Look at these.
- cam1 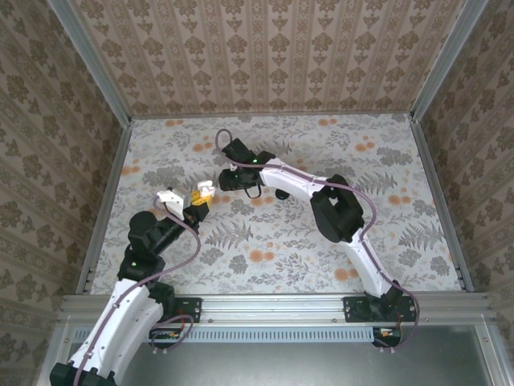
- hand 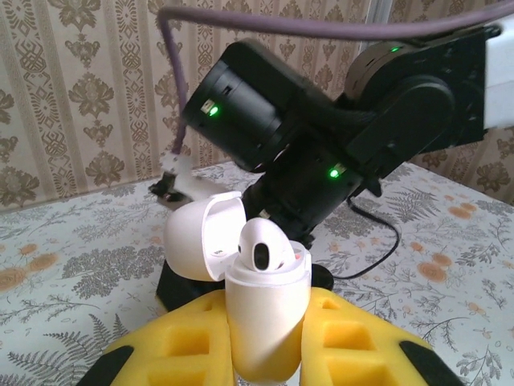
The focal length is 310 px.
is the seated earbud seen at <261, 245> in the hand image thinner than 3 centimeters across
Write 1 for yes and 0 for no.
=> 1
